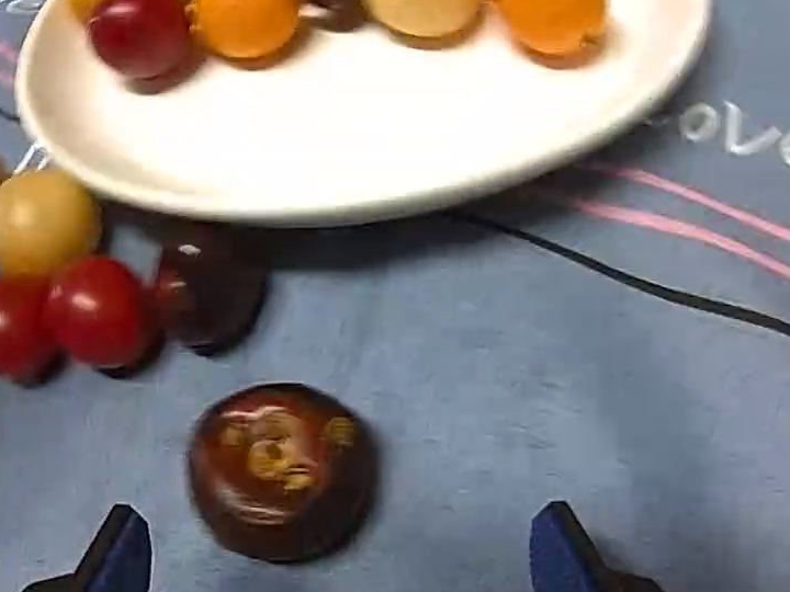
In this gripper camera view, is the dark brown fruit at 283,469 too wide to fit between fingers that open to 0.71 in?
A) Yes B) No
A) Yes
In this photo, would you say the dark brown fruit at 283,469 is down or up from the white plate at 356,128?
A) down B) up
A) down
